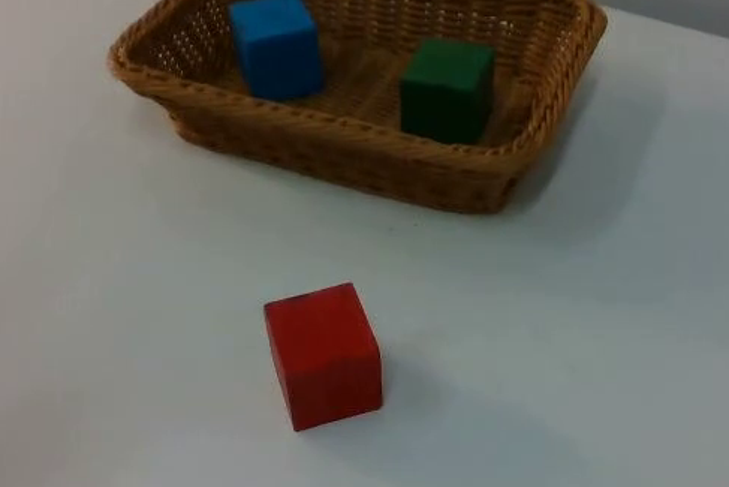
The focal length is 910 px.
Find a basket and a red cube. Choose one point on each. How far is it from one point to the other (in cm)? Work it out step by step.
Basket: at (373, 6), depth: about 67.3 cm
Red cube: at (327, 354), depth: about 44.0 cm
Offset across the image: about 25.1 cm
Depth offset = 67.3 - 44.0 = 23.3 cm
Straight-line distance = sqrt(offset across the image^2 + depth offset^2) = sqrt(25.1^2 + 23.3^2) = 34.2 cm
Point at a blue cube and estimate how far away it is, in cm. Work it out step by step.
Pixel: (273, 26)
Opposite edges: (238, 55), (317, 39)
Apparent size = sqrt((317 - 238)^2 + (55 - 39)^2) = 81 px
Real size: about 5.4 cm
Distance = focal length * real size / apparent size = 910 * 5.4 / 81 = 60.7 cm
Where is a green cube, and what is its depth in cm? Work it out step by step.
Pixel: (449, 77)
Opposite edges: (400, 88), (491, 93)
Apparent size = sqrt((491 - 400)^2 + (93 - 88)^2) = 91 px
Real size: about 6.0 cm
Distance = focal length * real size / apparent size = 910 * 6.0 / 91 = 60.0 cm
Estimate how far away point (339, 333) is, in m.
0.449
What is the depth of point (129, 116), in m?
0.655
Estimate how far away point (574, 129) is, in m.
0.635
